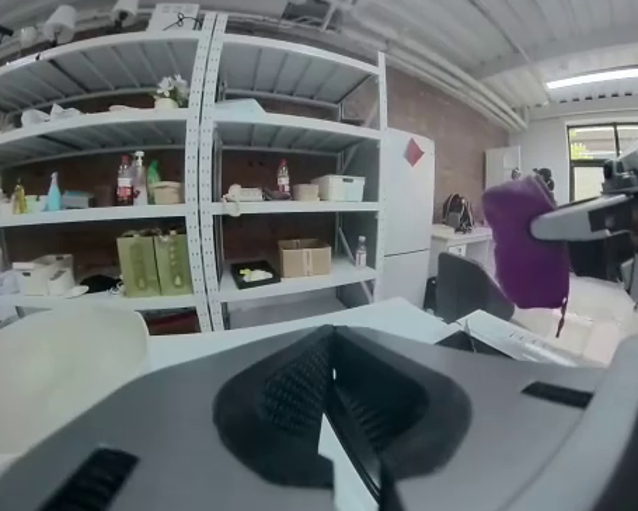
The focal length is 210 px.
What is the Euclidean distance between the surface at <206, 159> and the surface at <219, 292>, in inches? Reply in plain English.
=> Measured in 3D, the distance from the surface at <206, 159> to the surface at <219, 292> is 24.5 inches.
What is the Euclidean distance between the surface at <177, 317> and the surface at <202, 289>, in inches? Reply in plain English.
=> Measured in 3D, the distance from the surface at <177, 317> to the surface at <202, 289> is 24.2 inches.
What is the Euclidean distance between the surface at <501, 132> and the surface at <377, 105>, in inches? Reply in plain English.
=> Measured in 3D, the distance from the surface at <501, 132> to the surface at <377, 105> is 142.5 inches.
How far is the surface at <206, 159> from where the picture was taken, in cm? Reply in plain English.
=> The distance between the lens and the surface at <206, 159> is 81.3 centimetres.
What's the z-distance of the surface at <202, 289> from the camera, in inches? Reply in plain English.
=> The surface at <202, 289> appears at a camera distance of 36.9 inches.
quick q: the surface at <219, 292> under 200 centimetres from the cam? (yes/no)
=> Yes.
